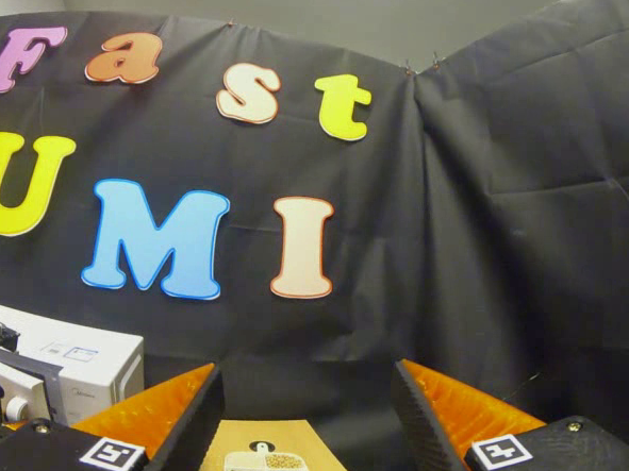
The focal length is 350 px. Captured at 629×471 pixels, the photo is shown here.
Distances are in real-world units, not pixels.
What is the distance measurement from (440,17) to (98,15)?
1656 millimetres

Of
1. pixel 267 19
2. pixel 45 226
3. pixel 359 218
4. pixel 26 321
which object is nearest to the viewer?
pixel 26 321

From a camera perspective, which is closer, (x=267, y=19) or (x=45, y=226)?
(x=45, y=226)

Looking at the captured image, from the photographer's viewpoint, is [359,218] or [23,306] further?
[359,218]

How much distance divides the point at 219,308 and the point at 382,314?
1.457 feet

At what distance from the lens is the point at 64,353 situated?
432 millimetres

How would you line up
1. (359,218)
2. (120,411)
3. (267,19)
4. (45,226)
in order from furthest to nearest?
(267,19) > (359,218) > (45,226) > (120,411)

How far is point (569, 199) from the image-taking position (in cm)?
58.0

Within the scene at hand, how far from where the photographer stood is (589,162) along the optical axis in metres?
0.54

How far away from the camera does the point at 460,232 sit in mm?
861

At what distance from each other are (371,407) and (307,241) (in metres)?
0.57

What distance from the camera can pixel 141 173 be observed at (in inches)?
30.99

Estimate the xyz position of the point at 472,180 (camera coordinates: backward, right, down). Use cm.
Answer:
(-84.9, 43.2, -16.9)

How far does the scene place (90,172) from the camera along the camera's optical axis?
0.73m

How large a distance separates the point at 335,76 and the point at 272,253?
0.74 metres

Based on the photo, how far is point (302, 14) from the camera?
4.468 feet

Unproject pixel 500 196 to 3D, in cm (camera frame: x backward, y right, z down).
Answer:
(-75.5, 46.6, -10.8)

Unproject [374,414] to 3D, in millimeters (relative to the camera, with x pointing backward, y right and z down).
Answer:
(-825, 168, 570)

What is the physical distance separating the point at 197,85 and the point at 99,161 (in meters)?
0.39

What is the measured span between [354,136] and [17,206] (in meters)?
1.02

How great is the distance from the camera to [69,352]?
0.45 metres

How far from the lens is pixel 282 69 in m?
1.00

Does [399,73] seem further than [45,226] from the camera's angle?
Yes
